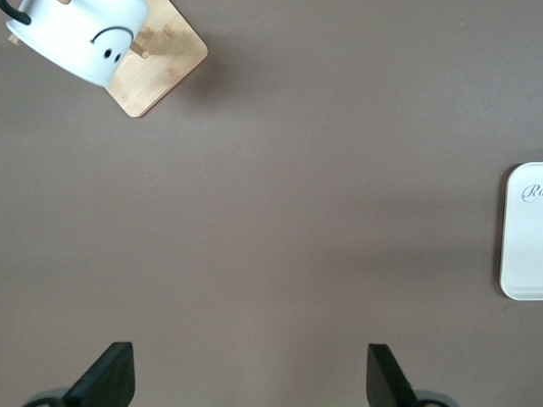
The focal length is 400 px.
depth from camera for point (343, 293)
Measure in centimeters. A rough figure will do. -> approximately 65 cm
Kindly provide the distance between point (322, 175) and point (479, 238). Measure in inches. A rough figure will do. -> approximately 11 in
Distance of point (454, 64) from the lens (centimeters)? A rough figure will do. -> approximately 59 cm
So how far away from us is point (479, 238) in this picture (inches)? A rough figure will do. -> approximately 25 in
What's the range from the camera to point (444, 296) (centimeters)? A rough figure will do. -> approximately 64 cm
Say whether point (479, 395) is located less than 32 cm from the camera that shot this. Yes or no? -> no
